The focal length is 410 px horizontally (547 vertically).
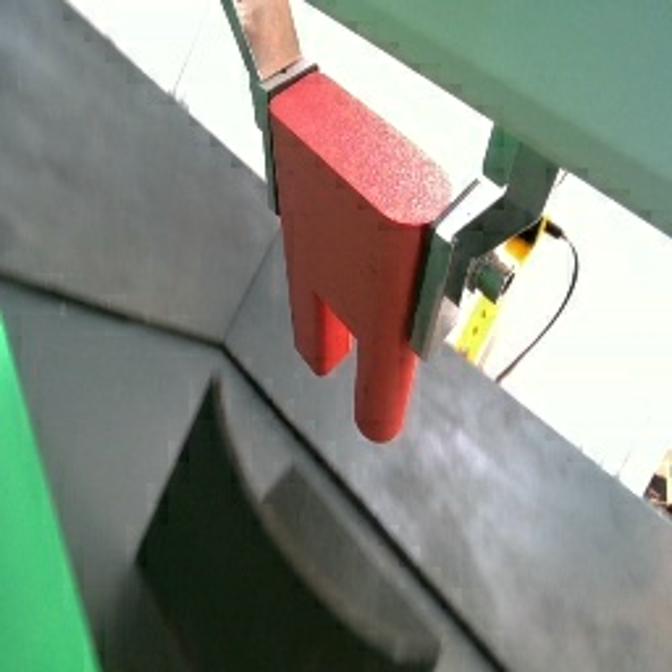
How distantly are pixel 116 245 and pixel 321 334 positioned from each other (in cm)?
28.3

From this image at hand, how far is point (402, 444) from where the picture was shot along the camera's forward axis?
41.0cm

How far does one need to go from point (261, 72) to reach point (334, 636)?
0.464 ft

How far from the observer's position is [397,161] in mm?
112

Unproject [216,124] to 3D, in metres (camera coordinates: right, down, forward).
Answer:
(-0.241, -0.347, 0.884)

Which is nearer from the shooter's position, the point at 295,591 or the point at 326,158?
the point at 326,158

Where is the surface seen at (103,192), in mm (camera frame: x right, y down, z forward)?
(-201, -98, 366)

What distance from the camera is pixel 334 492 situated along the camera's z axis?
383mm

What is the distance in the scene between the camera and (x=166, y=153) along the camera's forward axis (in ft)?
1.436

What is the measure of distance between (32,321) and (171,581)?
194 millimetres

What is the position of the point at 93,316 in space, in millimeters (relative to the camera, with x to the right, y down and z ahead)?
(-199, -14, 346)

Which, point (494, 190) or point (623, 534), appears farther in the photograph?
point (623, 534)

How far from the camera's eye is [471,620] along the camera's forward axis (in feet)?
1.062

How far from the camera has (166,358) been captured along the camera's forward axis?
1.239 feet

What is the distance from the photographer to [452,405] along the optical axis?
1.445ft

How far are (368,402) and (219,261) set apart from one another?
37.1 cm

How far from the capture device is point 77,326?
1.039ft

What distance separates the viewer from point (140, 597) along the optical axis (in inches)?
6.84

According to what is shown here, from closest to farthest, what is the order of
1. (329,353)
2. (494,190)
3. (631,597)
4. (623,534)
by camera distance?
(494,190)
(329,353)
(631,597)
(623,534)

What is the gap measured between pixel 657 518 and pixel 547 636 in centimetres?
15.3

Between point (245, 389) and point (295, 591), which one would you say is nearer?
point (295, 591)

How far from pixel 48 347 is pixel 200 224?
0.744ft

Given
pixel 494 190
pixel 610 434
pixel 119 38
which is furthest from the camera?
pixel 119 38
